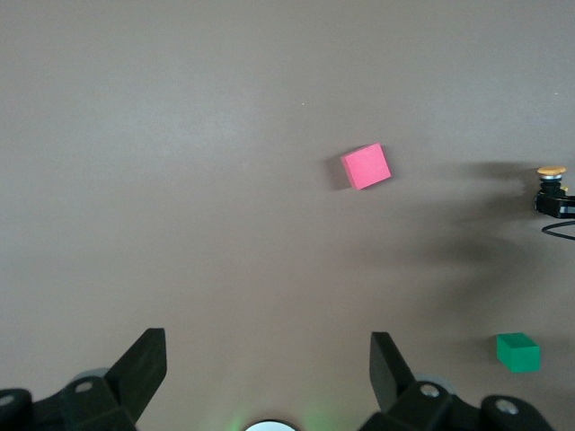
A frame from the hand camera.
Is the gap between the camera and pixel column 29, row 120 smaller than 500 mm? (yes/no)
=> no
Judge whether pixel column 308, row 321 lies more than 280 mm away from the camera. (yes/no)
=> yes
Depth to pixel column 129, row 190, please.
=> ~642 mm
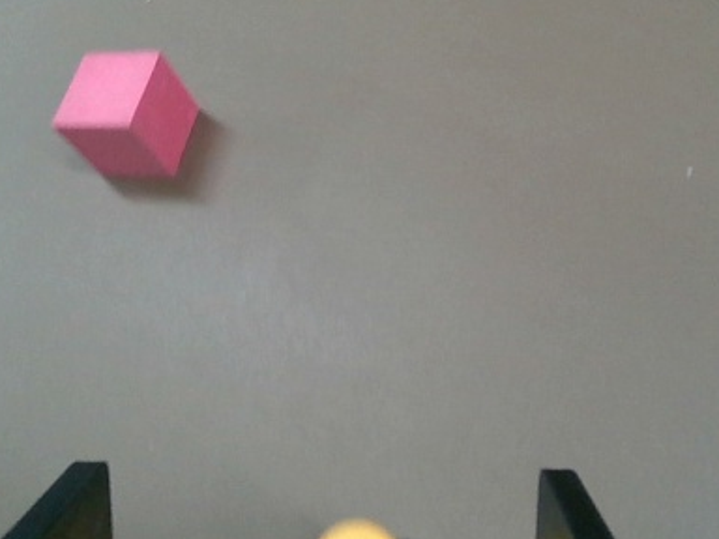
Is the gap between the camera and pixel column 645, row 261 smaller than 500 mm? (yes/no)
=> yes
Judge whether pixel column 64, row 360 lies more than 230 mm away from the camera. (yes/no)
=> yes
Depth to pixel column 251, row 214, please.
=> ~455 mm
